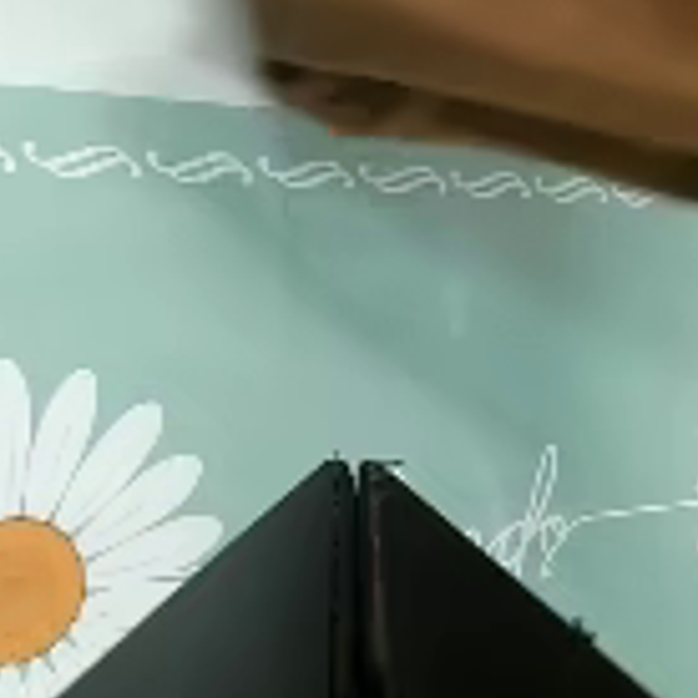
Give me the range from the camera to the spot at pixel [533, 508].
40.6 centimetres from the camera.

For this image, is the camera closer to the spot at pixel [472, 371] or not, when compared with the spot at pixel [42, 98]?
No

please estimate depth for the spot at pixel [7, 599]
About 31.6 centimetres.

What's the distance to the spot at pixel [609, 235] from the camera position?
42.5 centimetres, roughly.

What depth does the camera see the spot at pixel [250, 209] at?
I'd estimate 35.3 centimetres.

